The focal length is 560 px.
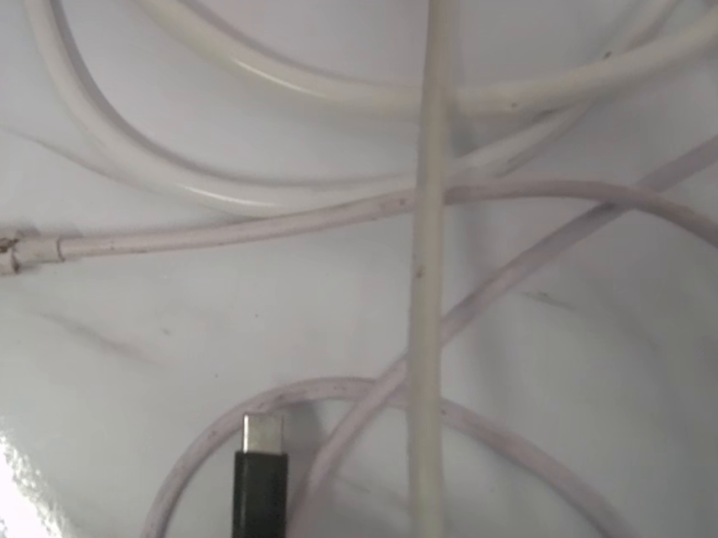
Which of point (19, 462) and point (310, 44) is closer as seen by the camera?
point (19, 462)

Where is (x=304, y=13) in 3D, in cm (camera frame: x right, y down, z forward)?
(-1.4, -5.8, 13.8)

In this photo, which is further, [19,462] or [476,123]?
[476,123]

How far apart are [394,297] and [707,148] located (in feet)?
0.26

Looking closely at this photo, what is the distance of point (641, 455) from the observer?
12.9 cm

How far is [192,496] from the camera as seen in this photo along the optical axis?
116 mm

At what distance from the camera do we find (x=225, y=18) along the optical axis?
0.14 metres

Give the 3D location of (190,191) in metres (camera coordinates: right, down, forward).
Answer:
(-0.039, -0.017, 0.125)

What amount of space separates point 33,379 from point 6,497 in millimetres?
24

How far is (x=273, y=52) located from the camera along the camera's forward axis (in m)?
0.14

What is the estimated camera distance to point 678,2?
0.489ft

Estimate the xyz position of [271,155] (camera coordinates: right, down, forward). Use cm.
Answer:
(-2.1, -2.5, 13.0)

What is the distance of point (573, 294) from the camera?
133mm

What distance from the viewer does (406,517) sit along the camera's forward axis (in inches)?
4.76

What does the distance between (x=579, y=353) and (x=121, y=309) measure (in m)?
0.10

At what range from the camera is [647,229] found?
13.8cm

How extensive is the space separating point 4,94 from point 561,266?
5.36 inches

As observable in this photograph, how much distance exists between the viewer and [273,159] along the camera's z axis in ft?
0.43

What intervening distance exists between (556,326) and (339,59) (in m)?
0.08

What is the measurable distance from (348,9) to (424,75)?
0.080ft

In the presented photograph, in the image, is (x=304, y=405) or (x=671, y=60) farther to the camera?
(x=671, y=60)
